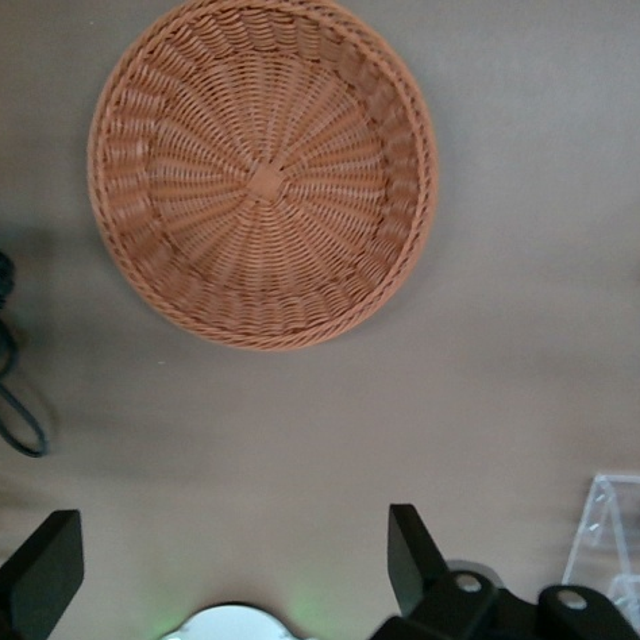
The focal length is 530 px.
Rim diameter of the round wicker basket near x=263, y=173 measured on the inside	0.275 metres
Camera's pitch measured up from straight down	18°
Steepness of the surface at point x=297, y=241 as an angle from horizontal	1°
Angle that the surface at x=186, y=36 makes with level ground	60°
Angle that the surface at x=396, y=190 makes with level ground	60°
